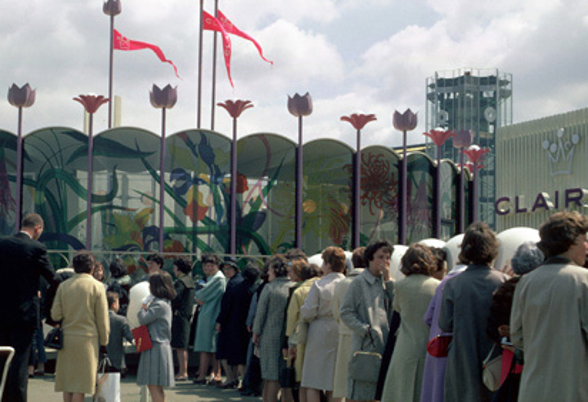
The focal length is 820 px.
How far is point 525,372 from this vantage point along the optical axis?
14.5 feet

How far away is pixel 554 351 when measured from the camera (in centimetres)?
427

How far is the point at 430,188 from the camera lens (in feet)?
87.4

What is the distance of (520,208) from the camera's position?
119 ft

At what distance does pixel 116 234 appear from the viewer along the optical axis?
22816 mm

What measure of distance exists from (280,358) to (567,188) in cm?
2680

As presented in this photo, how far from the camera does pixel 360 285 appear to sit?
732 centimetres

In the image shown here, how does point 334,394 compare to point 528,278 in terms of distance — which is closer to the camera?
point 528,278

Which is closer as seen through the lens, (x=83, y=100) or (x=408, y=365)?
(x=408, y=365)

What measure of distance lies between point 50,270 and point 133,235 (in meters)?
15.1

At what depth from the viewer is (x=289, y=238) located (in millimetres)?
24160

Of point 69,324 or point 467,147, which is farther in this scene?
point 467,147

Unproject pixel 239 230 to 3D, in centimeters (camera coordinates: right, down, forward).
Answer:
(-159, 84, 2363)

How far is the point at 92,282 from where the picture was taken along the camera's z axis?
7.82 meters

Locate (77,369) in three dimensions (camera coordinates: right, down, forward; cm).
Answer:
(-204, 160, 757)

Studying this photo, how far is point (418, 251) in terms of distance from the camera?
266 inches

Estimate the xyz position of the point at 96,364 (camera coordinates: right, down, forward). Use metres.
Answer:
(-1.90, 1.57, 7.72)

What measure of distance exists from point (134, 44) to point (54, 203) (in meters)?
7.76

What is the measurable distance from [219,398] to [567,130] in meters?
26.2

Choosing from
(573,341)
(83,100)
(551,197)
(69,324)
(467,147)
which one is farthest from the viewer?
(551,197)

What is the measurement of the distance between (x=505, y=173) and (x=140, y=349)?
31132mm

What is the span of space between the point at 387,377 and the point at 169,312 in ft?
8.65

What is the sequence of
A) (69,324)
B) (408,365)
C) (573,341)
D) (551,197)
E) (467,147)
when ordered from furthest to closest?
(551,197)
(467,147)
(69,324)
(408,365)
(573,341)
